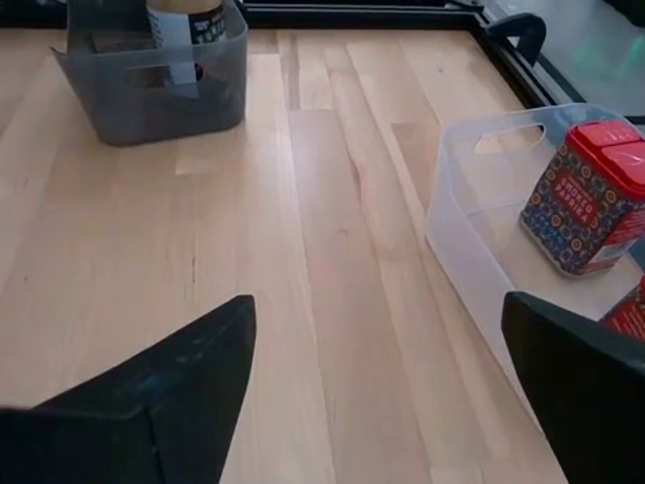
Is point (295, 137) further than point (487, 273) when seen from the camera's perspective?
Yes

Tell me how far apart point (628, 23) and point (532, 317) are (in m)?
3.38

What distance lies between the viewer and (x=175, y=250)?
303mm

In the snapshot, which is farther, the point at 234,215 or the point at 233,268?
the point at 234,215

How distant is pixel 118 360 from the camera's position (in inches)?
9.89

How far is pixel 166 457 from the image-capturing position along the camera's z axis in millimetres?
66

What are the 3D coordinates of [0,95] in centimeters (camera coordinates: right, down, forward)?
(-29.1, -13.3, 40.9)

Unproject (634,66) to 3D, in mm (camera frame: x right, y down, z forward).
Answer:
(1645, -922, 2251)

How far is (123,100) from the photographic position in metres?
0.34

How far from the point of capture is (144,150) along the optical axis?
367 mm

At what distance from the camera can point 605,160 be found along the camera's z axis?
254 mm

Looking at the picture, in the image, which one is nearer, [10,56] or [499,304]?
[499,304]

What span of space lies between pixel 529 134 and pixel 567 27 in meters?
2.70

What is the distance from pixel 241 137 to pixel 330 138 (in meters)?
0.08

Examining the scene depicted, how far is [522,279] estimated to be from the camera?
11.78 inches

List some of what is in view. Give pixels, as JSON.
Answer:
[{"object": "clear tray", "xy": [488, 214]}]

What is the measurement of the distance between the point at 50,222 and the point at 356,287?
217mm

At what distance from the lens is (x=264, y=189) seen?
0.34 metres
